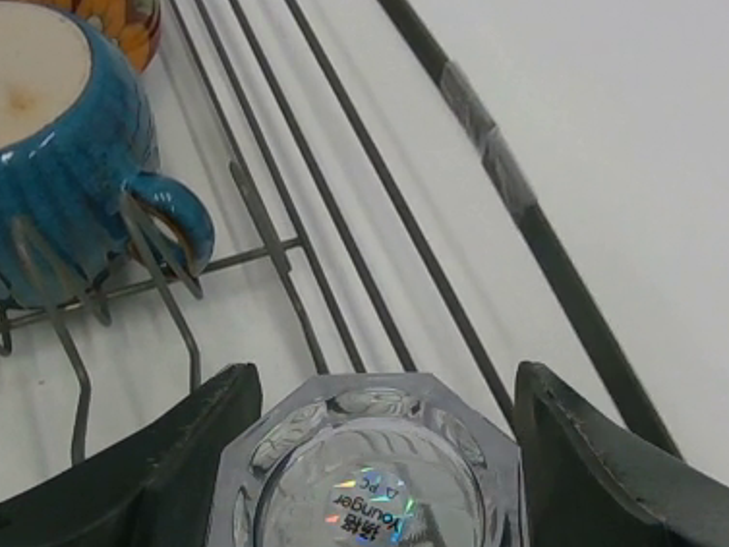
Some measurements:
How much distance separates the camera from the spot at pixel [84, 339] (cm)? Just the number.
26.1

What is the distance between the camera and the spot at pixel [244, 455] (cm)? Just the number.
11.6

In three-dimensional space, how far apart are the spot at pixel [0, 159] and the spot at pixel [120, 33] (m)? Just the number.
0.102

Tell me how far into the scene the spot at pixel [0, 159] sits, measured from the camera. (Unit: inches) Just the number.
7.7

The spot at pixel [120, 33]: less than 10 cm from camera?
No

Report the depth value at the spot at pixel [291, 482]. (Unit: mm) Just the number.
116

